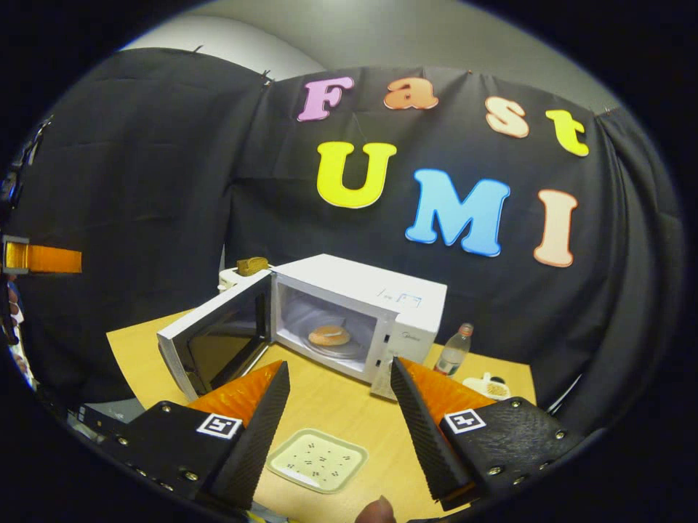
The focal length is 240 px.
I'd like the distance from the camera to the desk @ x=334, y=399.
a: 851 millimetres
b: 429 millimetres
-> b
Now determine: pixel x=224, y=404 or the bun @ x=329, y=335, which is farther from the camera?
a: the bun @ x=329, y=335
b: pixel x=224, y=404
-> a
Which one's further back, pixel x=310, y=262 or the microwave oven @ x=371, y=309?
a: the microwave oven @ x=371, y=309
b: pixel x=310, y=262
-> b
